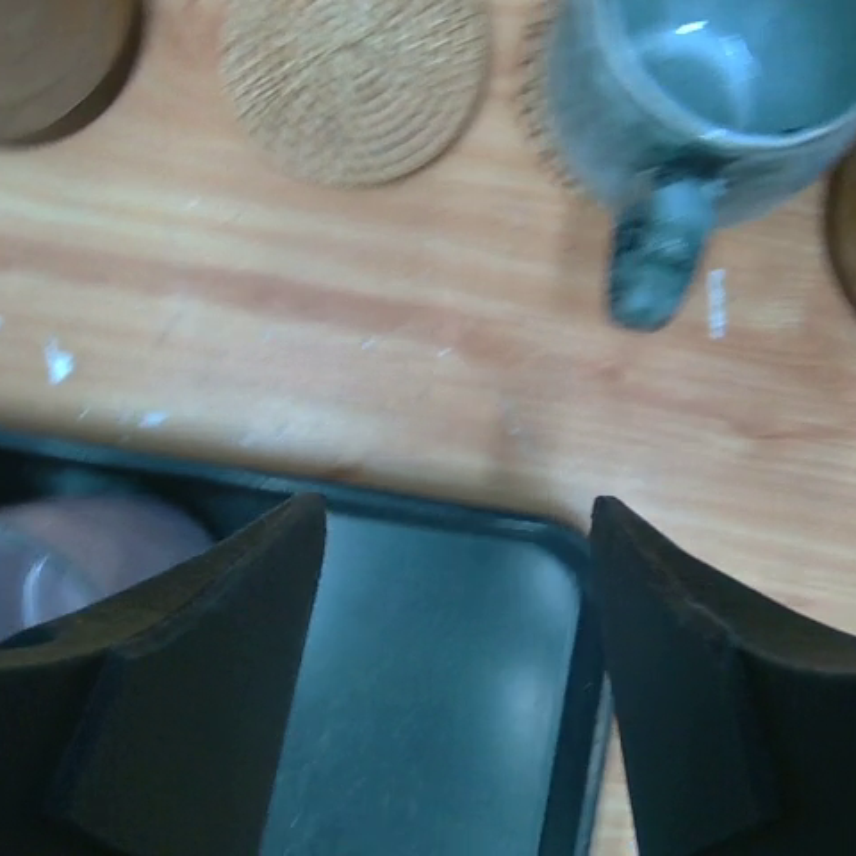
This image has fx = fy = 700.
1. Does the woven tan coaster at column 357, row 90 appear on the left or right relative to the tool tip? Tell me briefly.
Left for the woven tan coaster at column 357, row 90.
2. Which direction and how far sideways to align the fingertips with the black tray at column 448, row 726? In millimetres, please. A rough figure will do. Tell me briefly.
From here, 8 mm left.
3. camera to the woven tan coaster at column 357, row 90 distance pls
In millimetres, please. A rough figure will do. Answer in a sentence.
The woven tan coaster at column 357, row 90 sits about 252 mm away.
